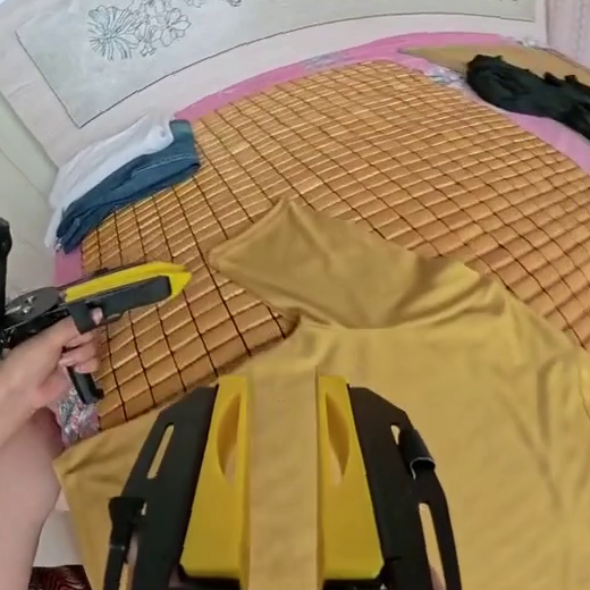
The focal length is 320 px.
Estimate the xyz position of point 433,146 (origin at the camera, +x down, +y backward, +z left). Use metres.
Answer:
(-0.249, -0.480, -0.221)

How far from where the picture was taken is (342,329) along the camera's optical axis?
1.026 ft

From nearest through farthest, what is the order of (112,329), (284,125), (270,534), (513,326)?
(270,534)
(513,326)
(112,329)
(284,125)

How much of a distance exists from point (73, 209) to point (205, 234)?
0.959 feet

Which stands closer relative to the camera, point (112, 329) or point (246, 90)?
point (112, 329)

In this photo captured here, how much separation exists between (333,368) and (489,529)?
0.665 ft

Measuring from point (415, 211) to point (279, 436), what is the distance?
12.44 inches

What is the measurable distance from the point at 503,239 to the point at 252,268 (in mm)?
306

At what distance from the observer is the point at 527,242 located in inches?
13.54

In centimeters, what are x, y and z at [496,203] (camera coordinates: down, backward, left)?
(-13.7, -38.7, -26.8)

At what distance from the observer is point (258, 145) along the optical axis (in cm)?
55.2

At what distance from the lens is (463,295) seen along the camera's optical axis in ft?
1.028

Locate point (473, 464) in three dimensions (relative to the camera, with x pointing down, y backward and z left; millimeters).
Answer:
(135, -220, -156)

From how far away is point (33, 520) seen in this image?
0.249 m

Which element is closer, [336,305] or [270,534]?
[270,534]

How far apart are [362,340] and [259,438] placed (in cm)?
13.4

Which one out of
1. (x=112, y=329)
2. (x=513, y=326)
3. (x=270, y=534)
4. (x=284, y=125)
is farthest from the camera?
(x=284, y=125)

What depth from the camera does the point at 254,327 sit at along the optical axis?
1.087 ft

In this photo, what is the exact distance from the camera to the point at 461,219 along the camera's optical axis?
37.5 cm

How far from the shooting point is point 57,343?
0.752ft

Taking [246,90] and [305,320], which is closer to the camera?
[305,320]

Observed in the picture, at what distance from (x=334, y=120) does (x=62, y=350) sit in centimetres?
56.3

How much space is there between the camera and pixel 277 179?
0.479m
